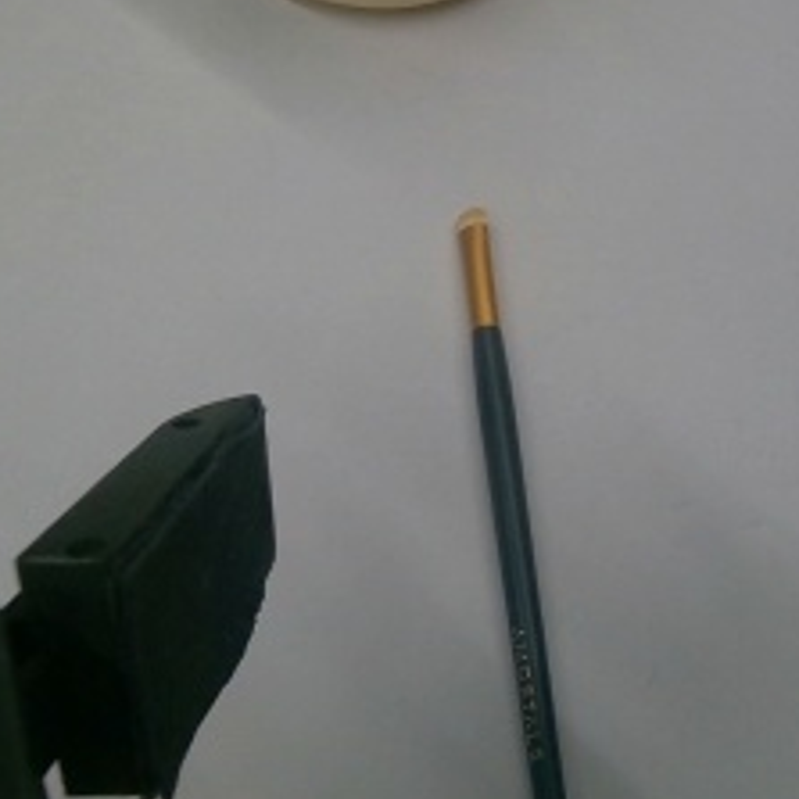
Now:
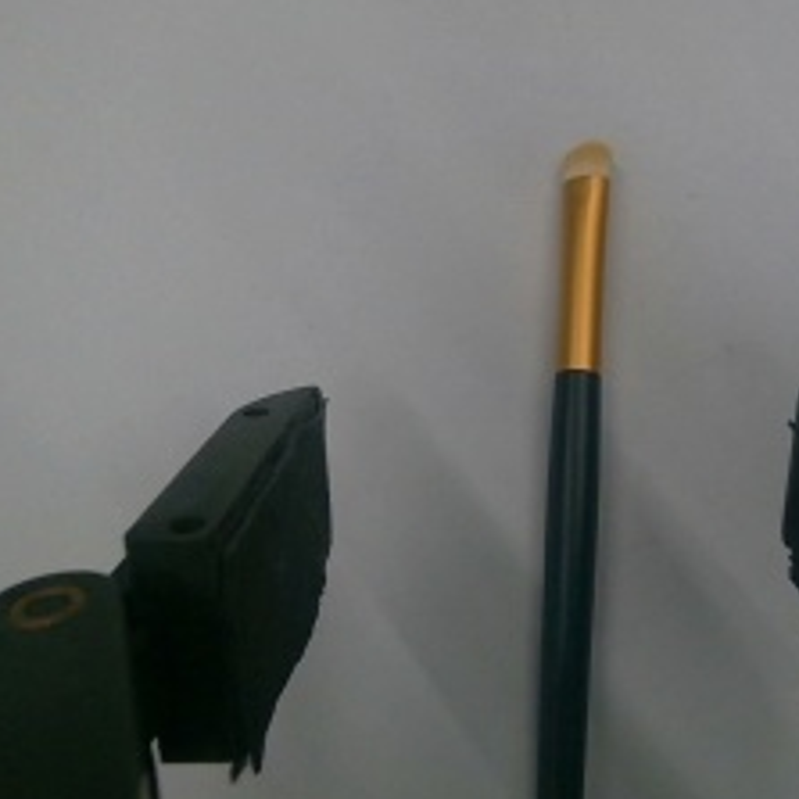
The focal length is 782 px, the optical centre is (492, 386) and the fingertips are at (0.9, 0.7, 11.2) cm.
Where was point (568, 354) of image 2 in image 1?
[477, 315]
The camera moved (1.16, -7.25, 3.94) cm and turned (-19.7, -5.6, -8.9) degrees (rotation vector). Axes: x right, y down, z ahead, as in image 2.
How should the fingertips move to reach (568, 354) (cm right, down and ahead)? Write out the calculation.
In image 1: (477, 315)
Lens distortion: small
Without the rotation = (477, 315) rotated by (19.7, 5.6, 8.9) degrees = (591, 28)
Disparity in y = 28 − 354 = -326 px
Pixels from centre = 28 − 386 = -358 px
Depth = (focal length × move down − pixels from centre × move ahead) ÷ disparity = (782 × (-7.25) − (-358) × 3.94) ÷ (-326) = (-5669.5 − (-1410.52)) ÷ (-326) = -4258.98 ÷ (-326) = 13.1 cm
Right of the camera = (x − centre x) × depth ÷ focal length = (568 − 492) × 13.1 ÷ 782 = 1.3 cm
Down from the camera = (y − centre y) × depth ÷ focal length = (354 − 386) × 13.1 ÷ 782 = -0.5 cm
From the fingertips = (right, down, depth) − fingertips = (1.3, -0.5, 13.1) − (0.9, 0.7, 11.2) = (0.4, -1.2, 1.9) cm
Between the fingers? no
